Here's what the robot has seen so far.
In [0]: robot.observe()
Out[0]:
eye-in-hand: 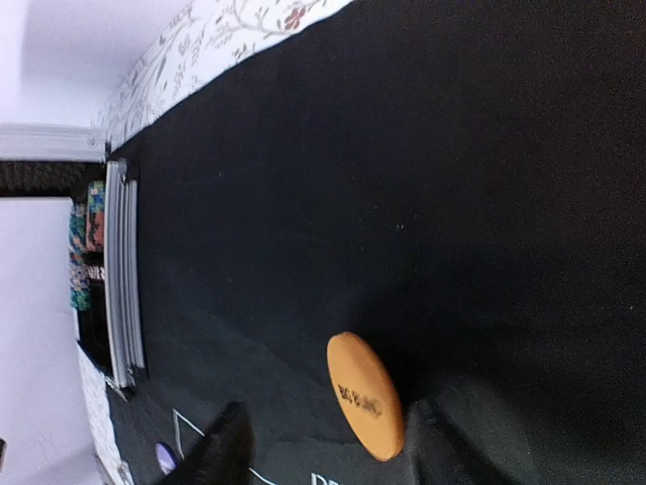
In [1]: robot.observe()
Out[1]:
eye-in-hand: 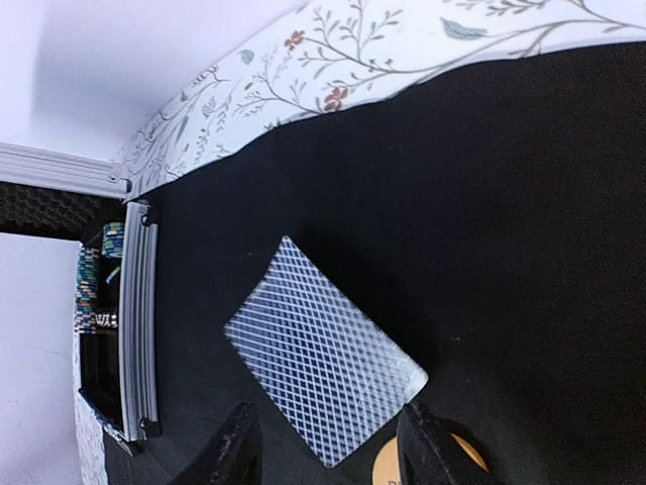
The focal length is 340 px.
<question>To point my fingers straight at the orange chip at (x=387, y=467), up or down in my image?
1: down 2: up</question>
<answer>1</answer>
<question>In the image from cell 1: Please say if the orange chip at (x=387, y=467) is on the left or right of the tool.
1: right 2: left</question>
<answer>1</answer>
